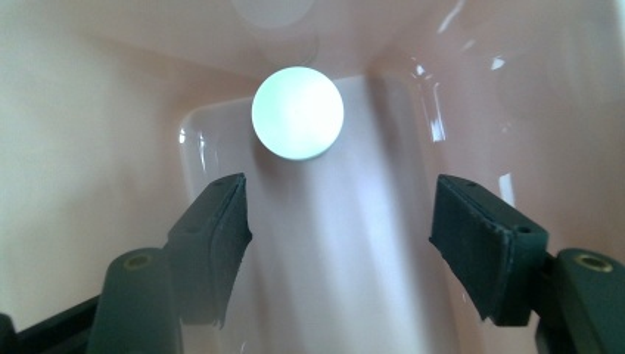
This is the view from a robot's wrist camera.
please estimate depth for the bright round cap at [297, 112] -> 13.5 centimetres
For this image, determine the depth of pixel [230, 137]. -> 19.9 centimetres
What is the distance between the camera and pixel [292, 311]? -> 19.8 centimetres
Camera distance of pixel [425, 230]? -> 19.4 centimetres
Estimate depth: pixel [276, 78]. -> 13.5 centimetres
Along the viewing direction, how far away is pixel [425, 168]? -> 19.4 centimetres
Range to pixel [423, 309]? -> 19.3 centimetres
